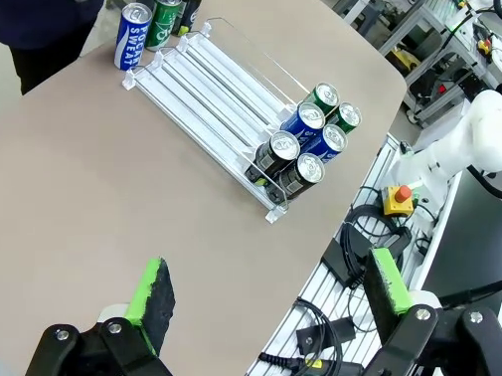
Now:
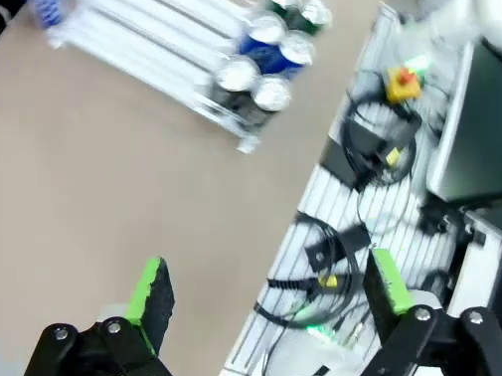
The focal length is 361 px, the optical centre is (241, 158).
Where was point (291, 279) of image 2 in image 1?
[281, 355]
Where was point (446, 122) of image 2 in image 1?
[432, 242]
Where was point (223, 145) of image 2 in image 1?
[252, 213]
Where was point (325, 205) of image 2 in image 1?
[320, 296]
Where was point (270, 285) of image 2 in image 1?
[260, 359]
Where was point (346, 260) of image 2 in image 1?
[332, 348]
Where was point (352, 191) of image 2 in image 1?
[345, 288]
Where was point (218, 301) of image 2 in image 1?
[222, 350]
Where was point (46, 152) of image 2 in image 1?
[94, 171]
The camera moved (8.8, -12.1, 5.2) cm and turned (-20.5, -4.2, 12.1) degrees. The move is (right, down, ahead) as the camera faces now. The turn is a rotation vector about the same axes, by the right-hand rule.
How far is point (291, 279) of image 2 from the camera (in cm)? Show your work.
Match in image 1: (281, 355)
Lens distortion: too large to triangulate
Estimated depth ≈ 70.7 cm
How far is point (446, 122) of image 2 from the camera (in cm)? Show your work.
Match in image 1: (432, 242)
Lens distortion: too large to triangulate
Estimated depth ≈ 83.0 cm
